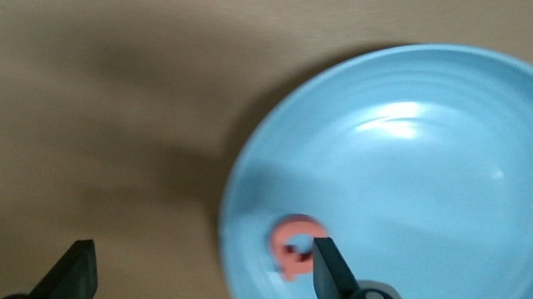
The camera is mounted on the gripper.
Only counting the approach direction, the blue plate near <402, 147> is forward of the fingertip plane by 4 cm.
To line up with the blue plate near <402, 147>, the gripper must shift right.
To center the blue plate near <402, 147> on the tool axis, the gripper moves 11 cm to the right and 3 cm up.
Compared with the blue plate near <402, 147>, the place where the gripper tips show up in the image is lower.
